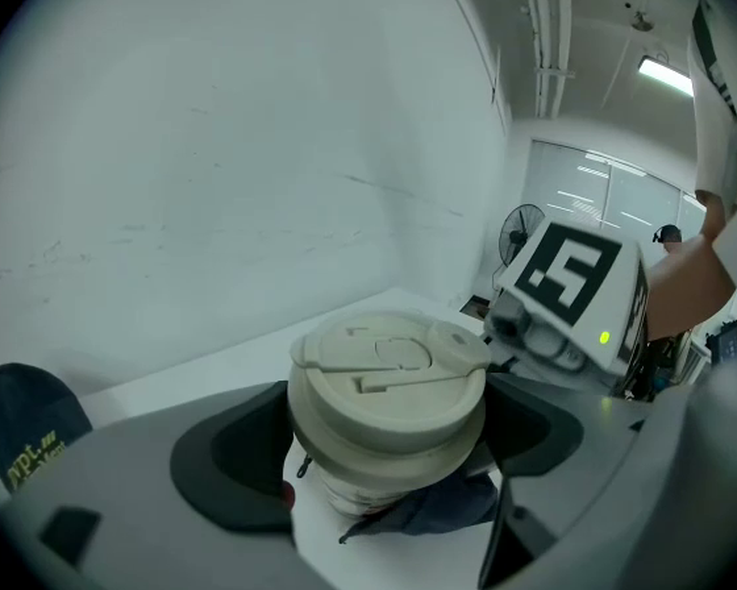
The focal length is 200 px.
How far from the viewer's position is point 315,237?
41.9cm

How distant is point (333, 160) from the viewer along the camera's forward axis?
37.4 cm

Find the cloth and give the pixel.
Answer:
[441,506]

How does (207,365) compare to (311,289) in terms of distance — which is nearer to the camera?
(207,365)

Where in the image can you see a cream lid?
(383, 373)

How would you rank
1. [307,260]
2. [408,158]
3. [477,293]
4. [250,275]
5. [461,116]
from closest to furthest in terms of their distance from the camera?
[250,275], [307,260], [408,158], [461,116], [477,293]

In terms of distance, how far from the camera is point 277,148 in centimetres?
28.4

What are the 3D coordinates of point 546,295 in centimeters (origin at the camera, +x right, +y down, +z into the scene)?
(10.6, 0.1, 9.3)

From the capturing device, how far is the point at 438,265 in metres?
0.98

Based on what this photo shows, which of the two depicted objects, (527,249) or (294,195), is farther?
(294,195)

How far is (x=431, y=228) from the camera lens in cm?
78.8

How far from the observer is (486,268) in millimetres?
1841

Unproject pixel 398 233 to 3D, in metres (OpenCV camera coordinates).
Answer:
(0.098, -0.204, 0.636)

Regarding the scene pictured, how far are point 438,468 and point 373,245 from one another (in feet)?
1.81

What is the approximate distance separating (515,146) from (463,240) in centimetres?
162.4

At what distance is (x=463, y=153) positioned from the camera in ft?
2.61

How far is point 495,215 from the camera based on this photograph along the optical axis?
1730mm

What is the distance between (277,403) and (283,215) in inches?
14.18

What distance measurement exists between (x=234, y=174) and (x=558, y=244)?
15.93 inches
